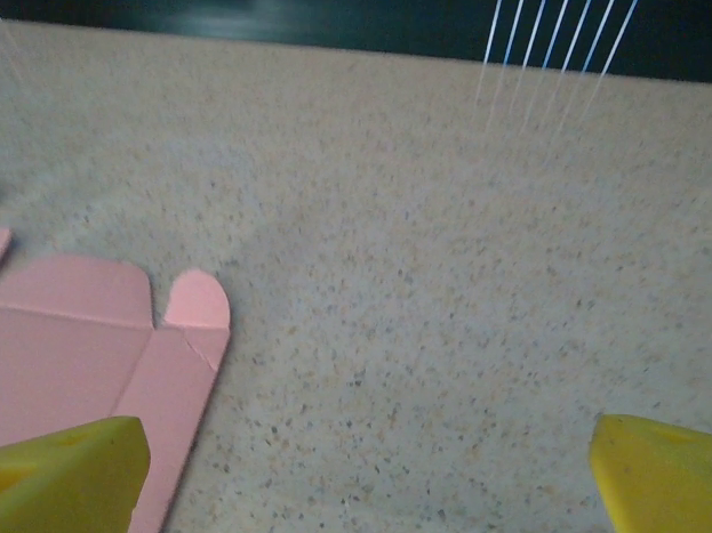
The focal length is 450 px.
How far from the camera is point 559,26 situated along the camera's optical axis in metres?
0.399

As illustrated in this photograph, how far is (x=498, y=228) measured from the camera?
0.282 metres

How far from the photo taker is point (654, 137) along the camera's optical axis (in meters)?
0.353

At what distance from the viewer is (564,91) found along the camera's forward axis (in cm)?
39.6

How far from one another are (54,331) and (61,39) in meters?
0.364

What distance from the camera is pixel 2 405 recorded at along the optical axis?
0.662ft

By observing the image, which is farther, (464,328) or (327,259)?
(327,259)

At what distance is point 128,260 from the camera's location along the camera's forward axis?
259 mm

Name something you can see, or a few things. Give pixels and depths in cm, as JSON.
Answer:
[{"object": "flat pink paper box", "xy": [73, 360], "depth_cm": 21.7}, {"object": "speckled bench", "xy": [450, 280], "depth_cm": 25.4}]

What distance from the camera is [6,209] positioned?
285 millimetres

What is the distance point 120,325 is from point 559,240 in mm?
257

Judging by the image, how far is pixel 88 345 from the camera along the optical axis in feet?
0.730

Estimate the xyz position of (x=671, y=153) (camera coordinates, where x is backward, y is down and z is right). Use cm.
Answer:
(-34.0, -8.7, 24.3)

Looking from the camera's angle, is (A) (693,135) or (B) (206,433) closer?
(B) (206,433)

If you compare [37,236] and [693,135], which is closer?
[37,236]

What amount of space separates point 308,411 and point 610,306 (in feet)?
0.570

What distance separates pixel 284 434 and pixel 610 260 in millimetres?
213

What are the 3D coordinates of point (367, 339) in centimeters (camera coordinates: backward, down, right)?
(-22.8, 3.7, 0.6)
